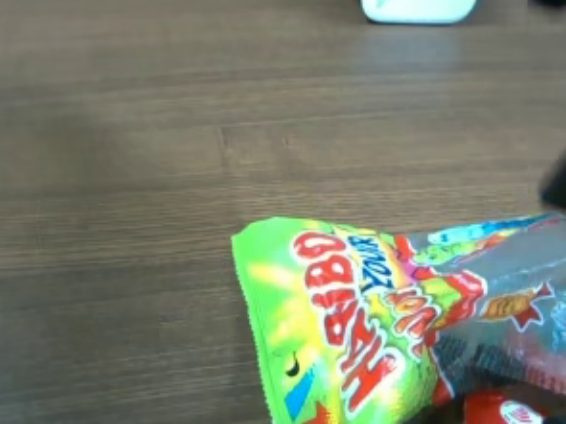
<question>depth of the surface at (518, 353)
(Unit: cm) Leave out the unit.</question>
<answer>22.9</answer>
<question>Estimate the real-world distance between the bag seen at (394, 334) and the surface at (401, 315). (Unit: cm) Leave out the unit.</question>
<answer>0.9</answer>
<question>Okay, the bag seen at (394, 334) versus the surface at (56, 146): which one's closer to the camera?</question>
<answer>bag seen at (394, 334)</answer>
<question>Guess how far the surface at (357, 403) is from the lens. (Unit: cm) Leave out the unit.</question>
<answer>20.8</answer>
